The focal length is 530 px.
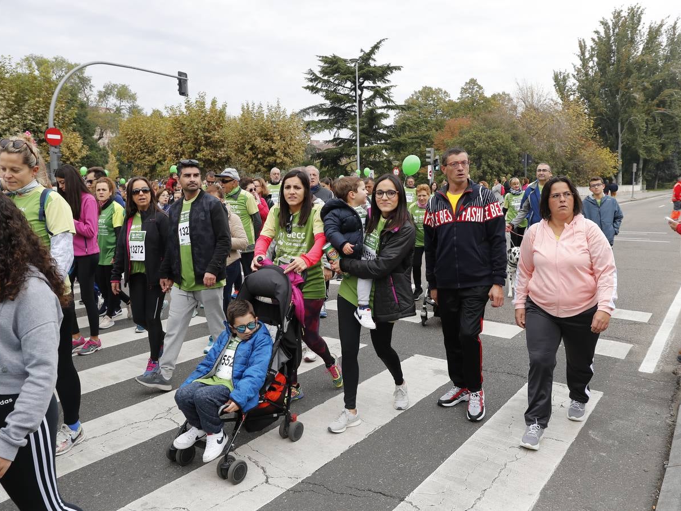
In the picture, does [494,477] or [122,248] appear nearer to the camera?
[494,477]

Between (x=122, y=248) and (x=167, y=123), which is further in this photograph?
(x=167, y=123)

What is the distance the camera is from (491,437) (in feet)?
13.4

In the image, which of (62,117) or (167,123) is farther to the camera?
(167,123)

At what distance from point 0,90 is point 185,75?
29.6ft

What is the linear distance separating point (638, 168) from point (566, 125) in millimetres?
31483

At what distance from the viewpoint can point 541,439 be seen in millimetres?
4030

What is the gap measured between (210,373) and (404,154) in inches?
1686

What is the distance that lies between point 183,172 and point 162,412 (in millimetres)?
2162

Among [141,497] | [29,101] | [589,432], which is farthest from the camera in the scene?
[29,101]

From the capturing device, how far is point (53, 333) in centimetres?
217

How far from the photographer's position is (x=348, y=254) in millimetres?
4170

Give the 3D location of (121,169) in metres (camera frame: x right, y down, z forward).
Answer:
(-28.57, -11.22, 69.18)

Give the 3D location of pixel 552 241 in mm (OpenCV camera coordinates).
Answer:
(1565, -103, 3982)

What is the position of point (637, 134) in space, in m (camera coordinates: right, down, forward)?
(32.26, -13.13, 58.86)

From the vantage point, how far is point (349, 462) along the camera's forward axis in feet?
12.1

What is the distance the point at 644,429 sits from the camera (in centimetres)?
421

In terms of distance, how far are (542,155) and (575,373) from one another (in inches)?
1607

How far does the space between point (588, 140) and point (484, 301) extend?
154 feet

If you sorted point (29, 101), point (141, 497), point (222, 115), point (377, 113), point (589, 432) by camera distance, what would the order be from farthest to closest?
point (377, 113)
point (222, 115)
point (29, 101)
point (589, 432)
point (141, 497)

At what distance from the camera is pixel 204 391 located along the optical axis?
135 inches

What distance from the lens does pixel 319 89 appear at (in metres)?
43.4

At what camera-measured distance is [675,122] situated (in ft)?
197
